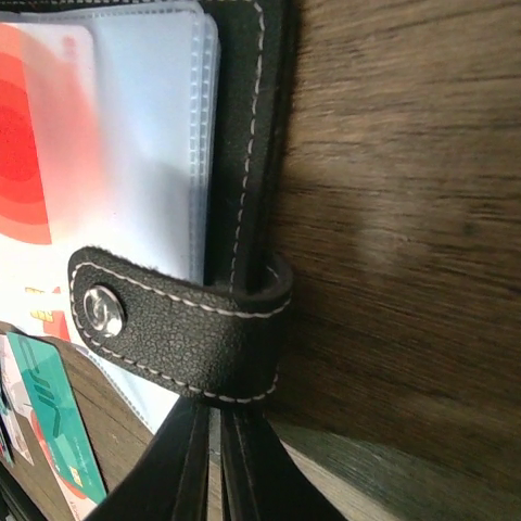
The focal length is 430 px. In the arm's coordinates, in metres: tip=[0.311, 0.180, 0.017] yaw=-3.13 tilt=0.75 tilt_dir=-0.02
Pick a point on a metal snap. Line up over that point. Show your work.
Metal snap: pixel (100, 303)
Spot straight below the gripper: (234, 398)
Gap right in the image ≈ -0.012 m
Gap up in the image ≈ 0.032 m
Image right, in the arm's axes = (cos(yaw), sin(yaw)) = (cos(-3.13), sin(-3.13)) = (-1.000, -0.012)
Image up, in the arm's axes = (-sin(yaw), cos(yaw)) = (0.012, -1.000)
Move = gap right × image right + gap up × image up = -0.012 × (-1.000, -0.012) + 0.032 × (0.012, -1.000) = (0.012, -0.032) m
Goal = tip + move = (0.311, 0.180) + (0.012, -0.032) = (0.323, 0.148) m
Length of the move = √(0.012² + (-0.032)²) = 0.034 m
Lined up before moving (within 0.02 m)? 0.034 ≥ 0.02, so no
